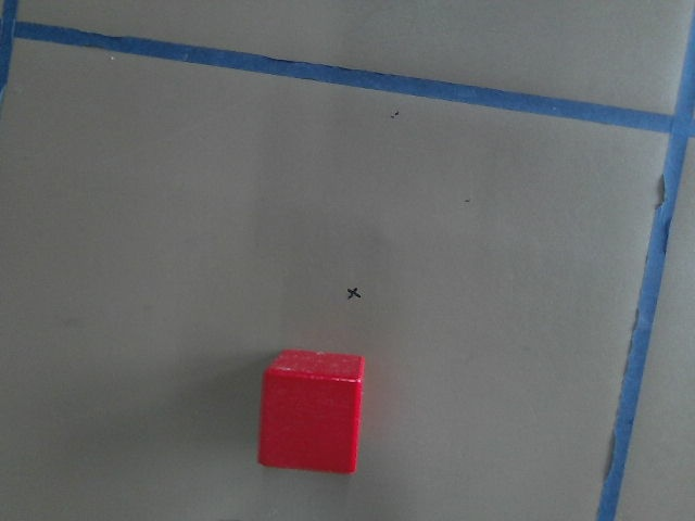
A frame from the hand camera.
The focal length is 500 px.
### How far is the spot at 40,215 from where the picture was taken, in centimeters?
30.6 cm.

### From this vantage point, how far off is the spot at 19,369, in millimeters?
That's 310 mm.

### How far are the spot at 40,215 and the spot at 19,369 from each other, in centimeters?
Looks like 9.7 cm.

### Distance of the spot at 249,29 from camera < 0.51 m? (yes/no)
Yes

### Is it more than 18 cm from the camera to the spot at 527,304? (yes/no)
Yes

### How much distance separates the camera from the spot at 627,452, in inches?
About 11.4 in from the camera.

